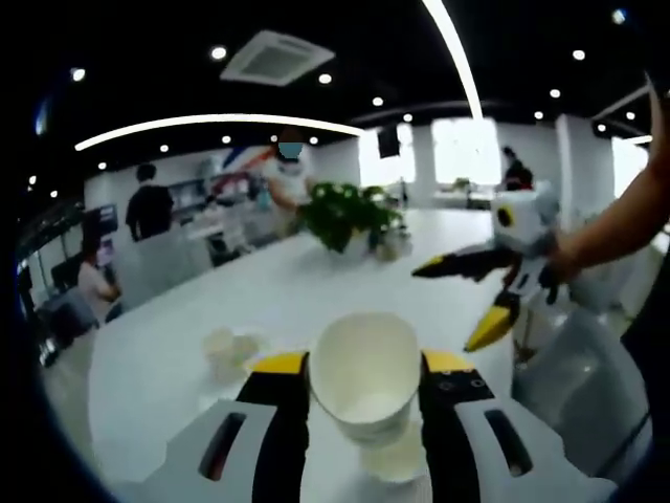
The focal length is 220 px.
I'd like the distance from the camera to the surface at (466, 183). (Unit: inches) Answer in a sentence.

From the lens, the surface at (466, 183) is about 146.4 inches away.

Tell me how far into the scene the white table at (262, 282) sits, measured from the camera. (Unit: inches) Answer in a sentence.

The white table at (262, 282) is at a depth of 30.1 inches.

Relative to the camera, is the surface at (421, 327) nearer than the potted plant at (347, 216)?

Yes

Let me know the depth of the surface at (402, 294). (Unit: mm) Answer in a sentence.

The surface at (402, 294) has a depth from the camera of 591 millimetres.

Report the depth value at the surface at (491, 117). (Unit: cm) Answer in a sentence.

The camera sees the surface at (491, 117) at a depth of 372.8 centimetres.

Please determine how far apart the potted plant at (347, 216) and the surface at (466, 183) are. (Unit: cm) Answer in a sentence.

The straight-line distance between the potted plant at (347, 216) and the surface at (466, 183) is 384.7 centimetres.

